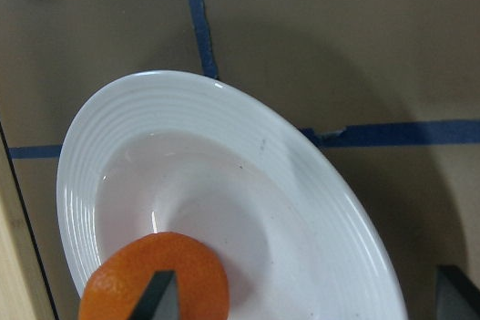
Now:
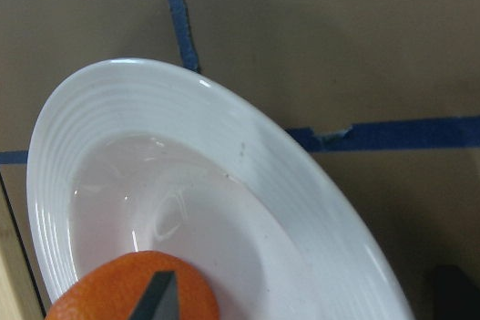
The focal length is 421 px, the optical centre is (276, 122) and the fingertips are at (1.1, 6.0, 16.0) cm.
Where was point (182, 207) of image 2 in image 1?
[198, 193]
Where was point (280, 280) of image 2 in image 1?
[283, 253]
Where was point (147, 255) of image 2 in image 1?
[168, 235]
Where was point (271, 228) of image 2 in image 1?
[278, 210]
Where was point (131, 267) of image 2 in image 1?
[157, 244]
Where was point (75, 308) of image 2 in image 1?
[113, 276]
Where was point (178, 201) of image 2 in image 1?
[195, 188]
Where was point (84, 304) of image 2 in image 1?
[121, 273]
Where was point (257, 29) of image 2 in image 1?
[270, 49]
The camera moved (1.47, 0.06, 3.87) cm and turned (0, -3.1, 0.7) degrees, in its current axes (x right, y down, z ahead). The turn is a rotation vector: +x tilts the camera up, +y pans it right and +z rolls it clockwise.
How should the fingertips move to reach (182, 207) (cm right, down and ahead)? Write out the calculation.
Same point in image 1: (198, 193)
Lens distortion: small
Corrected for the turn = (198, 193) rotated by (0, 3.1, -0.7) degrees = (222, 193)
Parallax in x = 222 - 182 = 40 px
Pixels from centre = 222 - 276 = -54 px
Depth = (focal length · move right - pixels from centre · move ahead) / parallax = (421 · 1.47 - (-54) · 3.87) / 40 = (618.87 - (-208.98)) / 40 = 827.85 / 40 = 20.7 cm
Right of the camera = (x - centre x) · depth / focal length = (182 - 276) · 20.7 / 421 = -4.6 cm
Down from the camera = (y - centre y) · depth / focal length = (207 - 122) · 20.7 / 421 = 4.2 cm
Offset = (right, down, depth) - fingertips = (-4.6, 4.2, 20.7) - (1.1, 6.0, 16.0) = (-5.7, -1.8, 4.7) cm
Between the fingers? no
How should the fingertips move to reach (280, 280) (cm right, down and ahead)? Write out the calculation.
Same point in image 1: (283, 253)
Lens distortion: small
Corrected for the turn = (283, 253) rotated by (0, 3.1, -0.7) degrees = (307, 253)
Parallax in x = 307 - 280 = 27 px
Pixels from centre = 307 - 276 = 31 px
Depth = (focal length · move right - pixels from centre · move ahead) / parallax = (421 · 1.47 - 31 · 3.87) / 27 = (618.87 - 119.97) / 27 = 498.9 / 27 = 18.5 cm
Right of the camera = (x - centre x) · depth / focal length = (280 - 276) · 18.5 / 421 = 0.2 cm
Down from the camera = (y - centre y) · depth / focal length = (280 - 122) · 18.5 / 421 = 6.9 cm
Offset = (right, down, depth) - fingertips = (0.2, 6.9, 18.5) - (1.1, 6.0, 16.0) = (-0.9, 0.9, 2.5) cm
Between the fingers? no
